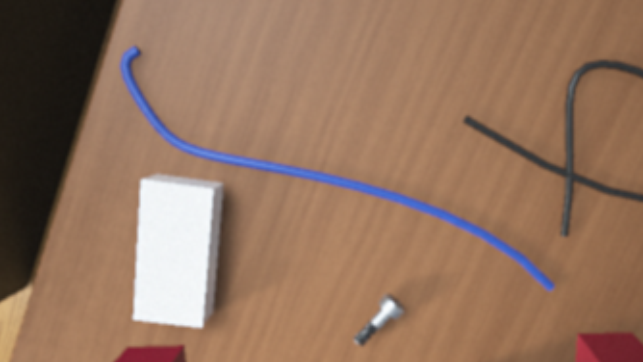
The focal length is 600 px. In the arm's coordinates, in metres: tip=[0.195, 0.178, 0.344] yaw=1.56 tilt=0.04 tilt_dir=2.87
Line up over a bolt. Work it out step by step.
Bolt: pixel (380, 318)
Spot straight below the gripper: (374, 175)
Error right in the image ≈ 0.002 m
Error up in the image ≈ -0.102 m
Image right, in the arm's axes = (cos(yaw), sin(yaw)) = (cos(1.56), sin(1.56)) = (0.011, 1.000)
Image up, in the arm's axes = (-sin(yaw), cos(yaw)) = (-1.000, 0.011)
Move = error right · image right + error up · image up = 0.002 · (0.011, 1.000) + (-0.102) · (-1.000, 0.011) = (0.102, 0.001) m
Target = tip + move = (0.195, 0.178) + (0.102, 0.001) = (0.297, 0.179) m
Length of the move = √(0.102² + 0.001²) = 0.102 m
Lined up before moving (within 0.02 m)? 0.102 ≥ 0.02, so no
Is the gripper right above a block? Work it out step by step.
Block: pixel (178, 249)
Spot straight below the gripper: (374, 175)
Error right in the image ≈ -0.132 m
Error up in the image ≈ -0.043 m
Image right, in the arm's axes = (cos(yaw), sin(yaw)) = (cos(1.56), sin(1.56)) = (0.011, 1.000)
Image up, in the arm's axes = (-sin(yaw), cos(yaw)) = (-1.000, 0.011)
Move = error right · image right + error up · image up = -0.132 · (0.011, 1.000) + (-0.043) · (-1.000, 0.011) = (0.042, -0.132) m
Target = tip + move = (0.195, 0.178) + (0.042, -0.132) = (0.237, 0.046) m
Length of the move = √(0.042² + (-0.132)²) = 0.139 m
Lined up (within 0.02 m)? 0.139 ≥ 0.02, so no
